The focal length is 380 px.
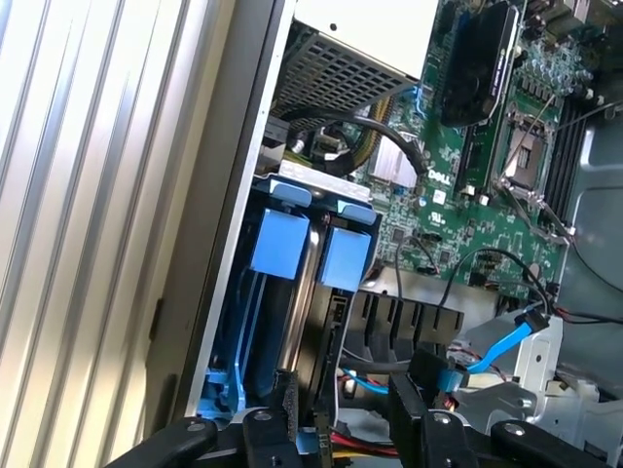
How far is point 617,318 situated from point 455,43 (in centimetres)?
30.7

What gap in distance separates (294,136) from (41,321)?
0.749ft

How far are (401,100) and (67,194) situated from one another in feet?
0.91

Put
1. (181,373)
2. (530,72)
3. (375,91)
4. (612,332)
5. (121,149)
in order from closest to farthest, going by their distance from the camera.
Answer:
1. (181,373)
2. (375,91)
3. (121,149)
4. (612,332)
5. (530,72)

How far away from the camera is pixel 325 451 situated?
0.16 meters

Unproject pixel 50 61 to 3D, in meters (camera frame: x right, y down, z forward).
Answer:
(-0.178, -0.121, 0.259)

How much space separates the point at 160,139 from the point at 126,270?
4.02 inches

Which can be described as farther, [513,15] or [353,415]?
[513,15]

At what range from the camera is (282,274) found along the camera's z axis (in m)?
0.16

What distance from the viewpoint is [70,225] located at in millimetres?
270

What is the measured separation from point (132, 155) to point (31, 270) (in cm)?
10.6

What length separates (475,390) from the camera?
268mm

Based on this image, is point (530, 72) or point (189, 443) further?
point (530, 72)

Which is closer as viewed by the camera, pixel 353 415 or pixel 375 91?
pixel 375 91

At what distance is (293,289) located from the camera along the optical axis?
0.18 meters

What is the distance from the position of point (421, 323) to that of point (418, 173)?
10.7cm

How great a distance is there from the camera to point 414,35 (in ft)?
0.55

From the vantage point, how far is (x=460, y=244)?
0.38m

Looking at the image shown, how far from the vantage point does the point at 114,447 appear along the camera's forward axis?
0.29 meters

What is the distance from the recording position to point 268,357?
7.15 inches

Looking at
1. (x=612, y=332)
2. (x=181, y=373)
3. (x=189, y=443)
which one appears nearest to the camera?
(x=189, y=443)

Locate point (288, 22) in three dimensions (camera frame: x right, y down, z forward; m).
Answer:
(-0.008, -0.081, 0.142)

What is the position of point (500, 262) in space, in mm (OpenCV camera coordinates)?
(197, 25, 395)
